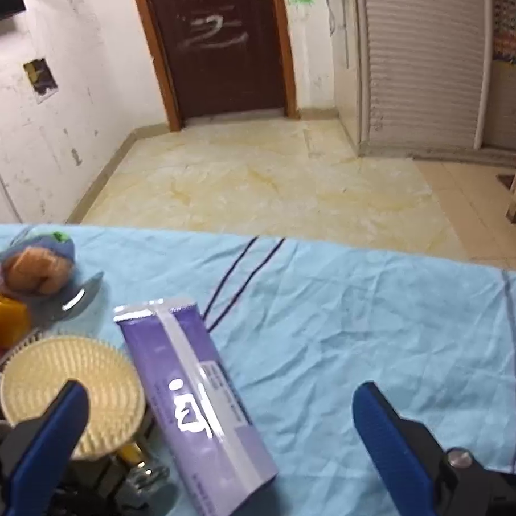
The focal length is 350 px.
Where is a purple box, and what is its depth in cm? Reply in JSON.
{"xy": [198, 414], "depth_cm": 12.0}
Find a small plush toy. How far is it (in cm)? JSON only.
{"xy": [39, 273], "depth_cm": 19.3}
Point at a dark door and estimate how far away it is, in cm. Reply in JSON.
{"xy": [215, 20], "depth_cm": 172.7}
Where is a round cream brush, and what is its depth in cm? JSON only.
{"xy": [54, 363], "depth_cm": 14.3}
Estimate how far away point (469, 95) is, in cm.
127.2
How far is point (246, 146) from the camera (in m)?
1.965
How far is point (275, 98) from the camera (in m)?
2.106
